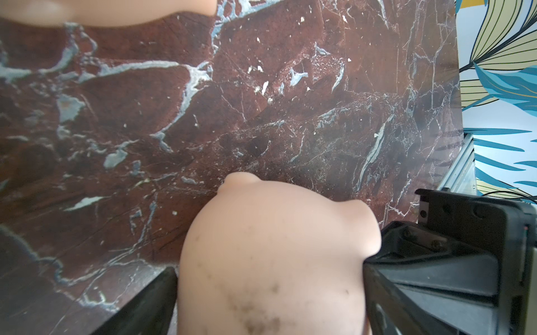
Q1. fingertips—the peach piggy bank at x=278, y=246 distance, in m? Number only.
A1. 0.028

